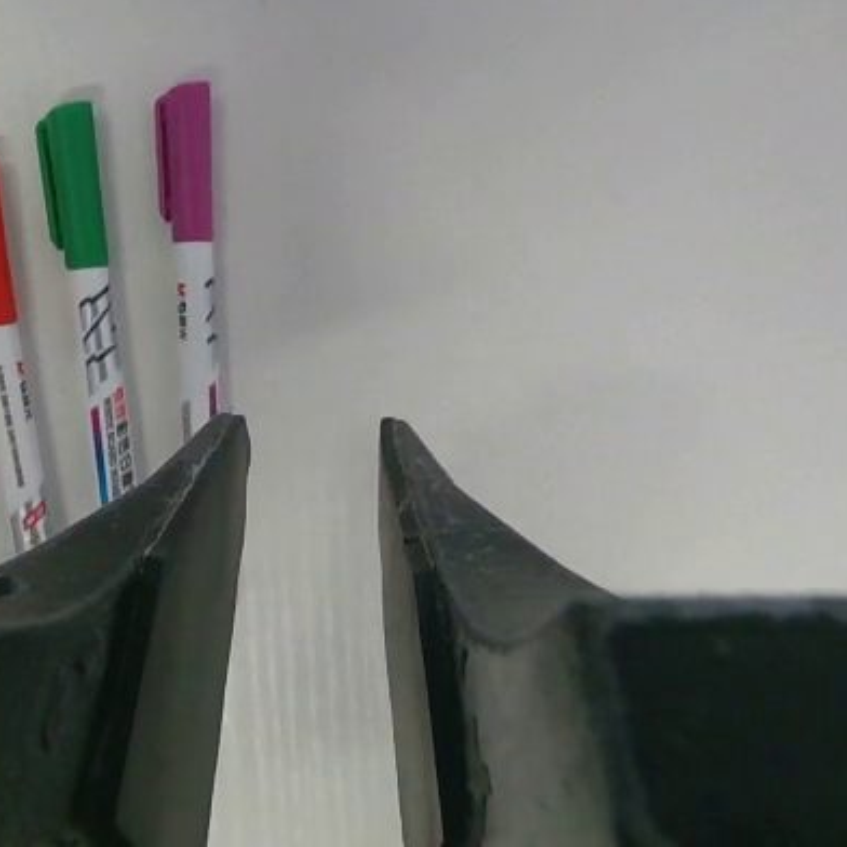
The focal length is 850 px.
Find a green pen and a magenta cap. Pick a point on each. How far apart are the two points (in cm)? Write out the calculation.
Green pen: at (70, 160), depth ≈ 21.0 cm
Magenta cap: at (184, 111), depth ≈ 22.2 cm
Gap across the image ≈ 3.0 cm
Depth gap = 22.2 - 21.0 = 1.2 cm
Total distance = √(gap across the image² + depth gap²) = √(3.0² + 1.2²) = 3.2 cm
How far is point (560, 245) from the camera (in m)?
0.265
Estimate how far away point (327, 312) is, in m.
0.241
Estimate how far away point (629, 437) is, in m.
0.275
